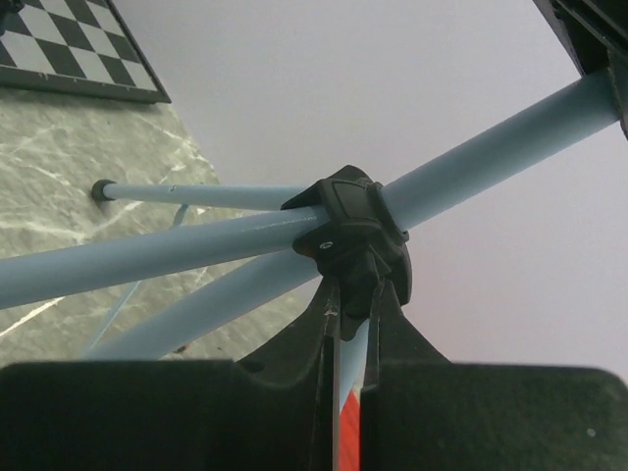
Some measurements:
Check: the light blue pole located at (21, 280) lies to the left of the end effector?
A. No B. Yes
B. Yes
